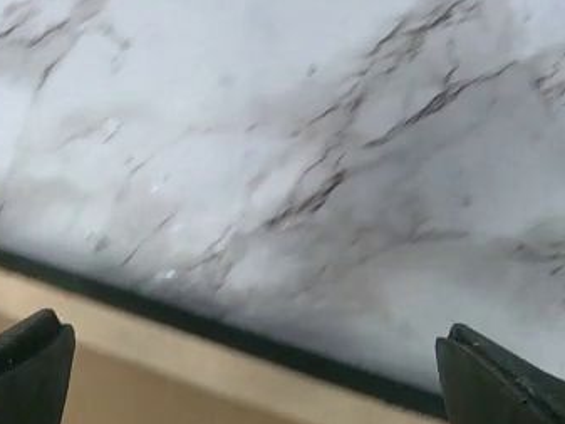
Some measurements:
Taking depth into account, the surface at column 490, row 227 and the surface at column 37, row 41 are 6 inches apart.
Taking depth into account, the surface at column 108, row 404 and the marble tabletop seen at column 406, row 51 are 6 inches apart.
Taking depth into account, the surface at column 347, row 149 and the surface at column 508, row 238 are 2 inches apart.
